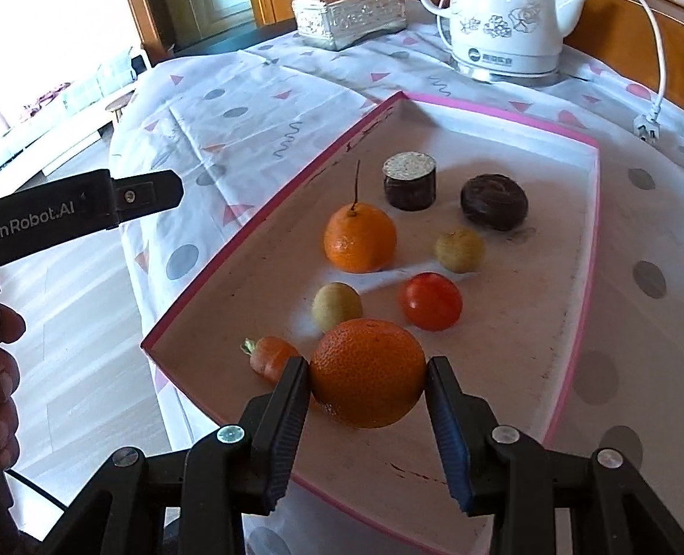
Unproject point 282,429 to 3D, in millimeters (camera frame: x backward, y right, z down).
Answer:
(-81, -15, 37)

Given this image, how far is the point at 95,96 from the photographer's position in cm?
159.5

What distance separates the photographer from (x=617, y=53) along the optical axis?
0.30m

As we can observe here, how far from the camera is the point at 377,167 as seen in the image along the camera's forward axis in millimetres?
270

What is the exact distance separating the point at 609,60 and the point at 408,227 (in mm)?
419

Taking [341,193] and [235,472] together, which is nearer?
[235,472]

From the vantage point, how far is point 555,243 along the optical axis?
20.1cm

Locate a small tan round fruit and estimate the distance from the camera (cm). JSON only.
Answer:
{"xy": [336, 307], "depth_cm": 17.3}

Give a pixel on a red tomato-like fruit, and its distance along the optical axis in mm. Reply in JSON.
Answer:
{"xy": [432, 301], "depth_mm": 168}

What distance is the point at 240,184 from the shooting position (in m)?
0.29

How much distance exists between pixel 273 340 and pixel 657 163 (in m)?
0.35

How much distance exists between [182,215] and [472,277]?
23.0 centimetres

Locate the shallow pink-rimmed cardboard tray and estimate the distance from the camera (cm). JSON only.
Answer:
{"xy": [587, 271], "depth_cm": 15.7}

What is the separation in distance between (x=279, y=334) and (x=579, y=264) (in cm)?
18.1

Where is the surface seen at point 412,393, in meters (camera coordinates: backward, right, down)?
(-0.107, 0.021, 0.036)

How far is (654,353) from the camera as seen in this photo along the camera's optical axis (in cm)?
14.8

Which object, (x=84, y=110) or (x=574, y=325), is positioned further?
(x=84, y=110)

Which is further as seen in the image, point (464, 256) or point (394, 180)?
point (394, 180)

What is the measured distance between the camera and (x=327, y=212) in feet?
0.81

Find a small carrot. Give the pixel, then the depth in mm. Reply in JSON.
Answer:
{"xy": [272, 357], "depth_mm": 163}

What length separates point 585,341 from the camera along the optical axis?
162 mm
